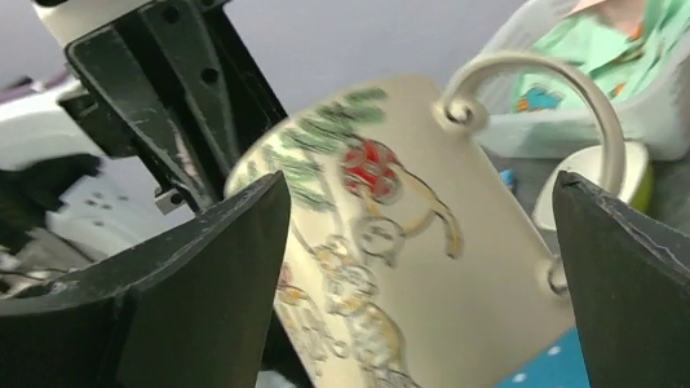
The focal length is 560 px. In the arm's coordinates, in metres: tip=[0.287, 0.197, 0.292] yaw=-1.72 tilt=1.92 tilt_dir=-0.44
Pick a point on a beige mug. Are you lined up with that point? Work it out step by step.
Beige mug: pixel (423, 300)
Going straight down, the gripper lands: below the image
Error right in the image ≈ -0.030 m
Error up in the image ≈ 0.010 m
Image right, in the arm's axes = (cos(yaw), sin(yaw)) = (cos(-1.72), sin(-1.72)) = (-0.149, -0.989)
Image up, in the arm's axes = (-sin(yaw), cos(yaw)) = (0.989, -0.149)
Move = error right * image right + error up * image up = -0.030 * (-0.149, -0.989) + 0.010 * (0.989, -0.149) = (0.014, 0.028) m
New position = tip + move = (0.287, 0.197) + (0.014, 0.028) = (0.301, 0.225) m
Distance to move = sqrt(0.014^2 + 0.028^2) = 0.031 m
Lined up (within 0.02 m)? 0.031 >= 0.02, so no
